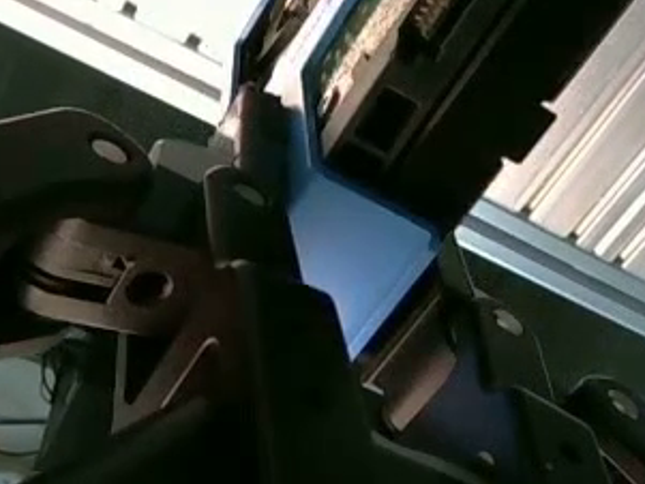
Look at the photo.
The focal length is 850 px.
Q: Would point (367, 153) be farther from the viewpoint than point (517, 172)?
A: No
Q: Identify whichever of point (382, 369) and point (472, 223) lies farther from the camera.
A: Point (472, 223)
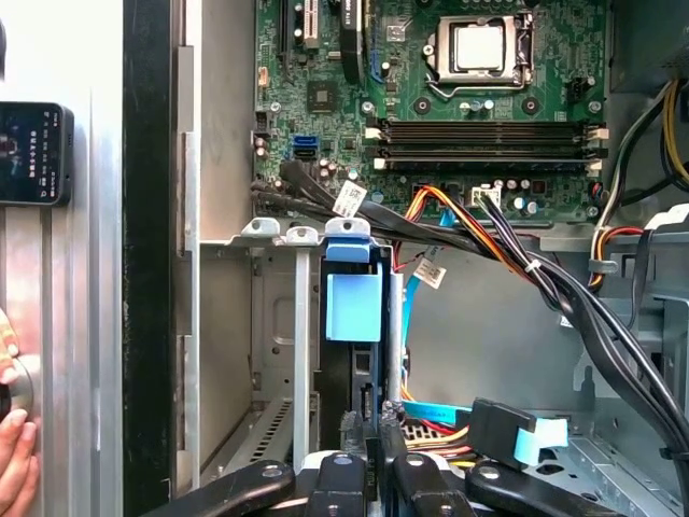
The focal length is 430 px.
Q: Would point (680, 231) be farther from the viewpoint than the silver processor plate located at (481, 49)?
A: No
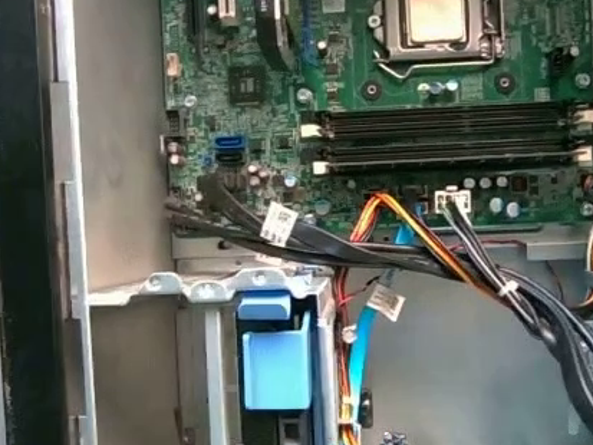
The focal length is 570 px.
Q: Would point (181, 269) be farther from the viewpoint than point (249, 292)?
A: Yes
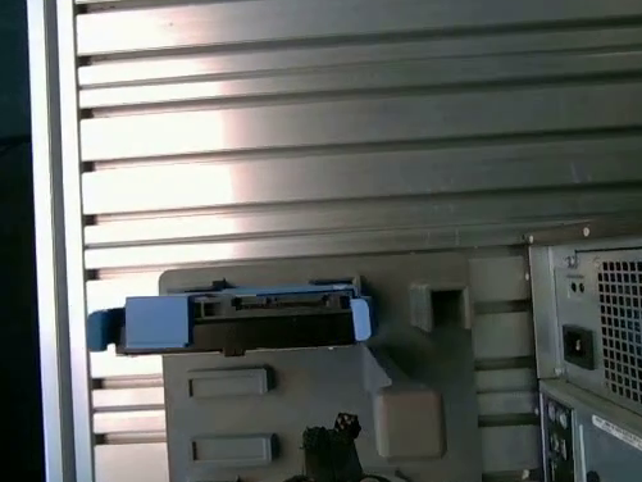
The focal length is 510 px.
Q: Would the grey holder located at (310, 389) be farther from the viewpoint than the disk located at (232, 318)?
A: Yes
